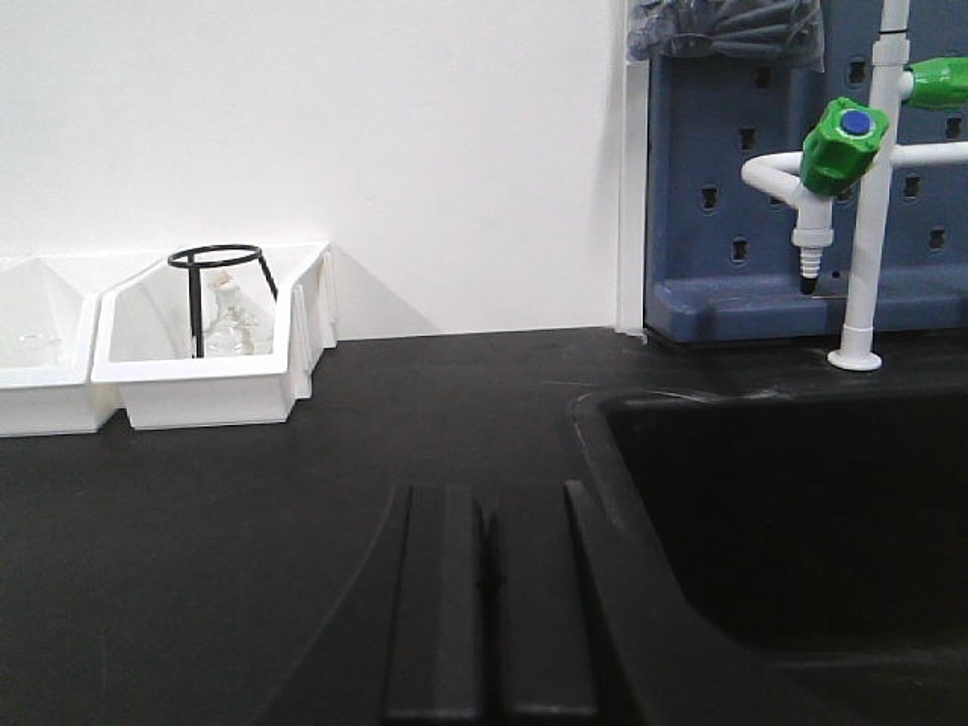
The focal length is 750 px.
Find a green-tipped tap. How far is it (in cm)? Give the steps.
Pixel: (841, 147)
Opposite edges: (811, 132), (871, 164)
Size in the image = sqrt((871 - 811)^2 + (164 - 132)^2) = 68 px
Real size ≈ 3.8 cm
Depth = focal length * real size / size in the image = 750 * 3.8 / 68 = 41.9 cm
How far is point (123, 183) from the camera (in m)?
0.771
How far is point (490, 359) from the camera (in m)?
0.750
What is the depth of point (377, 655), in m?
0.076
